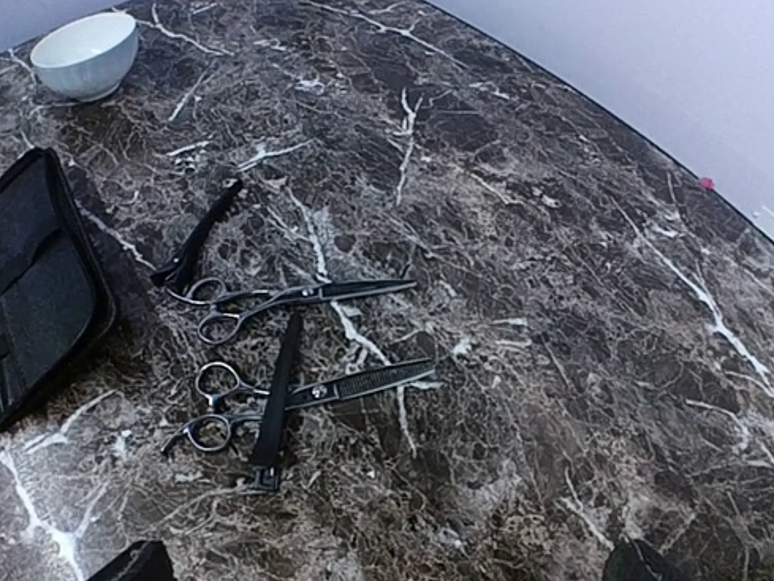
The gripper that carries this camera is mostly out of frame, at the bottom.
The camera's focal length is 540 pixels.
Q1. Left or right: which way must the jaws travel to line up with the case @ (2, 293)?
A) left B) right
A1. A

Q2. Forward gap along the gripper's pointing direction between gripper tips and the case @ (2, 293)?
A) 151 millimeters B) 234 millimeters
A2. B

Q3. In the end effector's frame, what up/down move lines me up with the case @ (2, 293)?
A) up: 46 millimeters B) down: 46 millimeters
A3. B

